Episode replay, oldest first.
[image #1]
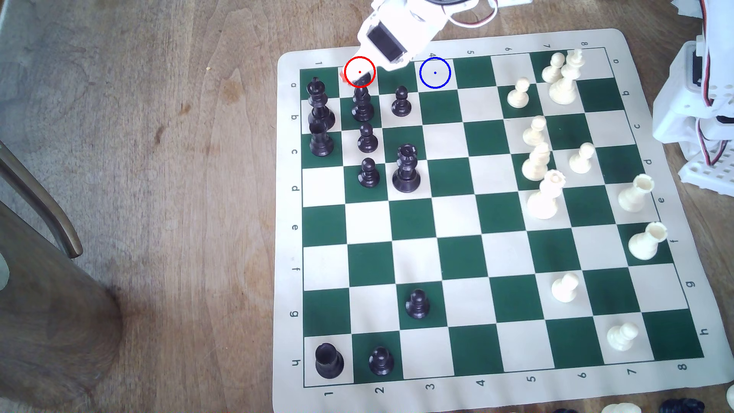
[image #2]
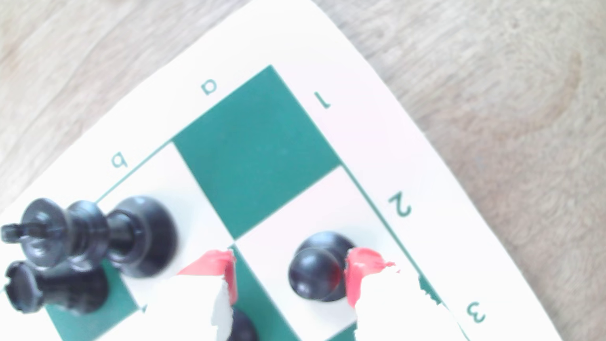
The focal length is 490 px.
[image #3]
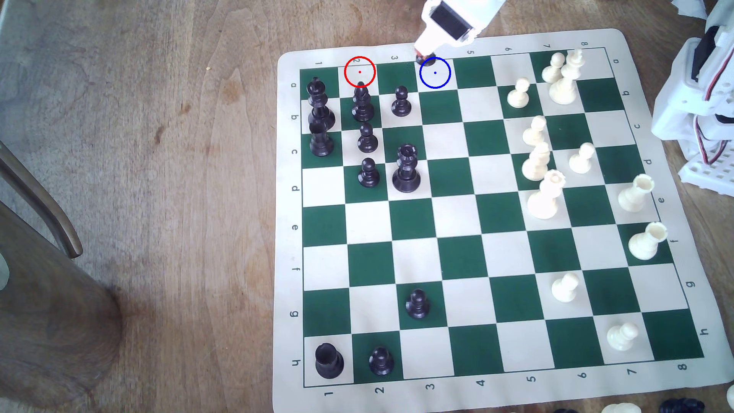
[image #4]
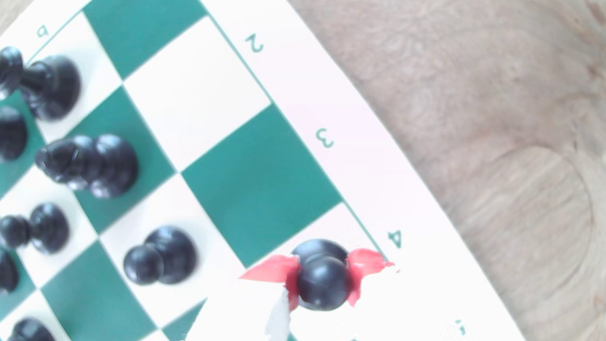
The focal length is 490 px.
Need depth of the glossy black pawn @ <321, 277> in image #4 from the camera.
approx. 10.8 cm
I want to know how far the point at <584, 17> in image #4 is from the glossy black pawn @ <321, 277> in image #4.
approx. 13.1 cm
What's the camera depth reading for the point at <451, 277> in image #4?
approx. 14.3 cm
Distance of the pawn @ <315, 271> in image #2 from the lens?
approx. 11.7 cm
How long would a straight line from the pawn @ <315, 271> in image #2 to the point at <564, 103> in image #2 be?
approx. 8.7 cm
